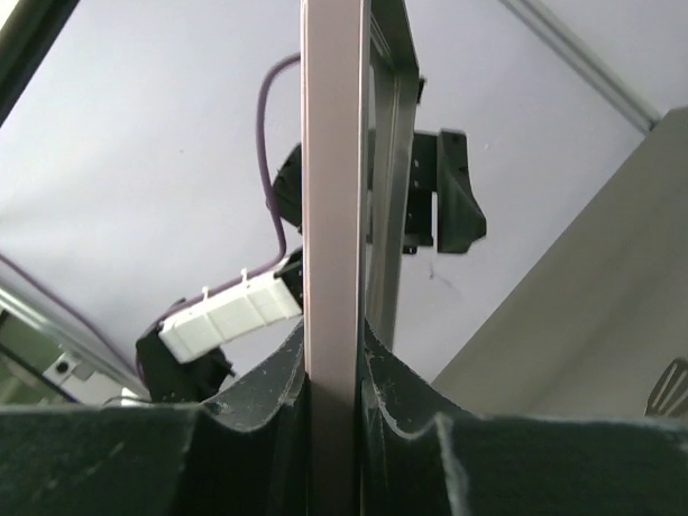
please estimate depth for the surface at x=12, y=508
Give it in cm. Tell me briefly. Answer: 2.9 centimetres.
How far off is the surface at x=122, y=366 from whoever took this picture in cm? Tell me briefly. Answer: The camera is 87.1 centimetres from the surface at x=122, y=366.
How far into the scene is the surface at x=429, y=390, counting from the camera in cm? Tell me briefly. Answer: Estimated at 8.4 centimetres.
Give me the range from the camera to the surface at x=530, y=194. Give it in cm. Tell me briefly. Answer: It's 84.4 centimetres away.
